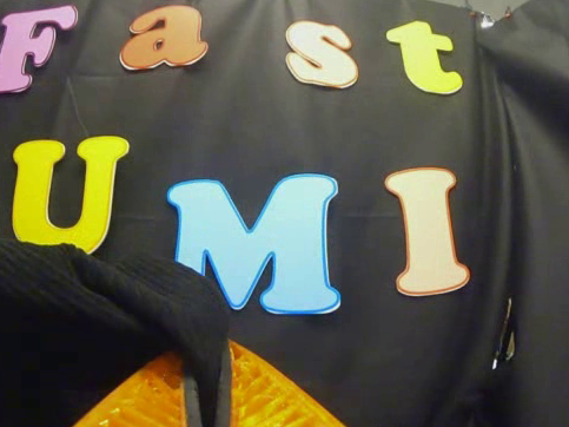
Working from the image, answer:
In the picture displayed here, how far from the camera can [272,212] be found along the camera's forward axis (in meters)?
0.76

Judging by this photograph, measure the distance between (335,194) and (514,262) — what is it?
453mm

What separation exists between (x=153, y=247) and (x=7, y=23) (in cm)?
91.8

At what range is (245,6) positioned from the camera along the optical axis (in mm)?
886

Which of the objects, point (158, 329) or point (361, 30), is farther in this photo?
point (361, 30)

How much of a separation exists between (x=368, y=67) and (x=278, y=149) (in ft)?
1.15

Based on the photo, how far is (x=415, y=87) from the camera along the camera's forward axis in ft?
2.83

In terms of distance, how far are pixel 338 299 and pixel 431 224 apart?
10.39 inches

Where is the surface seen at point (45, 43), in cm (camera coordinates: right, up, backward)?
(-63.9, 52.8, -78.0)

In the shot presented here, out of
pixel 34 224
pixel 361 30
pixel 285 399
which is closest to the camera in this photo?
pixel 285 399

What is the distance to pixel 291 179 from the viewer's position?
0.78 metres

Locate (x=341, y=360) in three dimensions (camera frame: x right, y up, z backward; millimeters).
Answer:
(126, -338, -715)

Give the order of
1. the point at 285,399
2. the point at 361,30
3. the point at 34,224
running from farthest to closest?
the point at 361,30
the point at 34,224
the point at 285,399

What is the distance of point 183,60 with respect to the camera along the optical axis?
0.82m

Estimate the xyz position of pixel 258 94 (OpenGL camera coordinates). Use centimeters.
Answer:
(-5.3, 30.4, -81.7)

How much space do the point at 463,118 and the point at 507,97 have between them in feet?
0.52

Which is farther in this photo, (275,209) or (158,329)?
(275,209)

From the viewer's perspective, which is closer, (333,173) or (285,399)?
(285,399)

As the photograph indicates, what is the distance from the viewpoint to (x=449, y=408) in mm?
702

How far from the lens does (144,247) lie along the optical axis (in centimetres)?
72.0

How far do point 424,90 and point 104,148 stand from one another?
788 millimetres

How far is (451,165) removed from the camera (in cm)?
81.3

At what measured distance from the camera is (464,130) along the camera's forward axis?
840 mm
